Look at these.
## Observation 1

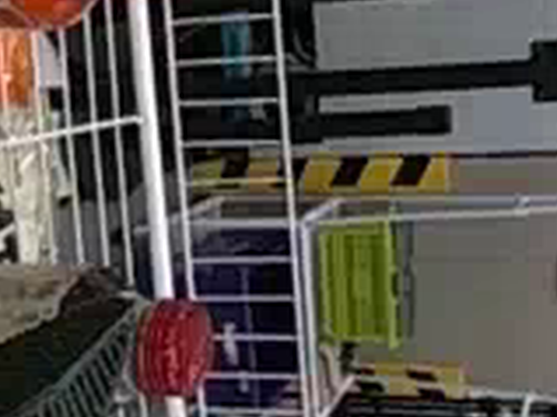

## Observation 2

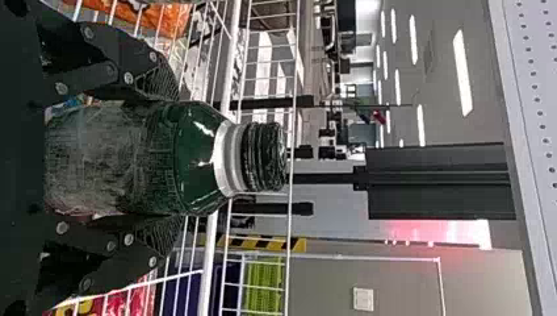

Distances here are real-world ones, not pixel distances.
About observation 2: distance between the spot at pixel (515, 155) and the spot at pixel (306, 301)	1.8 metres
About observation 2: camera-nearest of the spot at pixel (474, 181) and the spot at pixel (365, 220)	the spot at pixel (474, 181)
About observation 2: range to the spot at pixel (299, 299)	1.8 metres
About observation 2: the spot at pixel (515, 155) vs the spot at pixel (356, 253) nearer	the spot at pixel (515, 155)
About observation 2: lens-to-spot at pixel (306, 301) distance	1.8 metres
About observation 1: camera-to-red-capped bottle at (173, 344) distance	0.3 metres
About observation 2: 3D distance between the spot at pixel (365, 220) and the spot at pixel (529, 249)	1.7 metres
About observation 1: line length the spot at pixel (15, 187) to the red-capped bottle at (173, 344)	0.3 metres
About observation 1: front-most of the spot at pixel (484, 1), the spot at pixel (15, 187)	the spot at pixel (15, 187)
